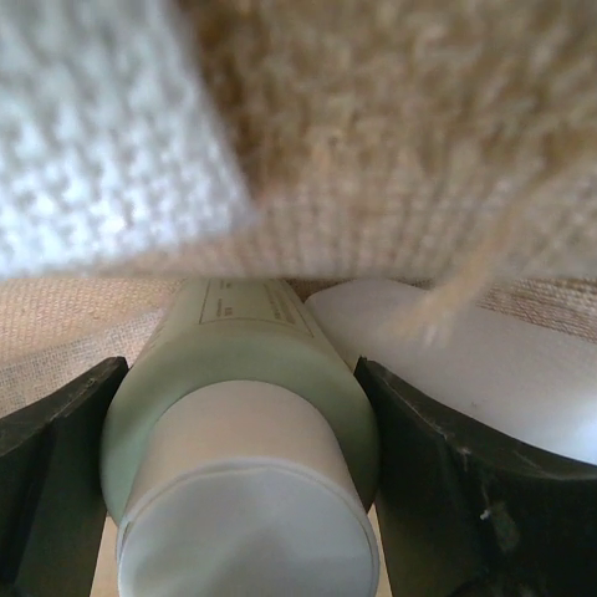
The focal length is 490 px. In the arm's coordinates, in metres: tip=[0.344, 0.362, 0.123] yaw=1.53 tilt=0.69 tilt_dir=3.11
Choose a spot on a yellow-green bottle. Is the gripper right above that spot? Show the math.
Yellow-green bottle: at (231, 361)
Where the gripper would land: (242, 362)
Offset right in the picture ≈ 0.000 m
Offset up in the picture ≈ 0.012 m
Picture right, in the arm's axes = (cos(yaw), sin(yaw)) = (cos(1.53), sin(1.53)) = (0.041, 0.999)
Picture up, in the arm's axes = (-sin(yaw), cos(yaw)) = (-0.999, 0.041)
Move = offset right × picture right + offset up × picture up = 0.000 × (0.041, 0.999) + 0.012 × (-0.999, 0.041) = (-0.012, 0.000) m
New position = tip + move = (0.344, 0.362) + (-0.012, 0.000) = (0.332, 0.362) m
Length of the move = √((-0.012)² + 0.000²) = 0.012 m
Lined up (within 0.02 m)? 0.012 < 0.02, so yes
